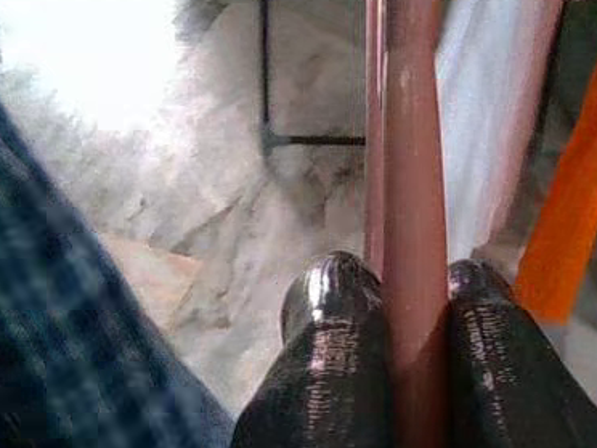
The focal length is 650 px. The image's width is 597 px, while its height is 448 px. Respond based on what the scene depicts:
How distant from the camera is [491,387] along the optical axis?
0.063 m

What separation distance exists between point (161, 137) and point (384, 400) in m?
1.161

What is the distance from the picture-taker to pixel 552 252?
0.763 m

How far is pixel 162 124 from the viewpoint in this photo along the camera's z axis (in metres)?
1.213

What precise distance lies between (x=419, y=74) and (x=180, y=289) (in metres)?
0.870

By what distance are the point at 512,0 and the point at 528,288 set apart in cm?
35.8

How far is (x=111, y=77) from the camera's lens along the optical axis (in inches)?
51.60

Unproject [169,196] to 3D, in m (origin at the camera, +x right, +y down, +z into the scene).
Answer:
(-0.204, -0.041, 1.076)

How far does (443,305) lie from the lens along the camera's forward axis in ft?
0.268

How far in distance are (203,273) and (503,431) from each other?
36.34 inches

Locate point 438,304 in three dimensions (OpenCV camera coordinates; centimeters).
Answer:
(1.8, 1.0, 8.2)

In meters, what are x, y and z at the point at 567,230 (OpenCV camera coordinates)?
(0.314, 0.007, 0.741)

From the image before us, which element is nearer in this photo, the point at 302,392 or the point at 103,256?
the point at 302,392

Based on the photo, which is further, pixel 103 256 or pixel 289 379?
pixel 103 256

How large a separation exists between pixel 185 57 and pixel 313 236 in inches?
21.94

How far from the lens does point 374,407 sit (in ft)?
0.202

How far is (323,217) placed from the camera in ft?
3.456

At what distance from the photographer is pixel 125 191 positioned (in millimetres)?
1082

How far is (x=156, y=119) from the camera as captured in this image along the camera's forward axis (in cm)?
122.0
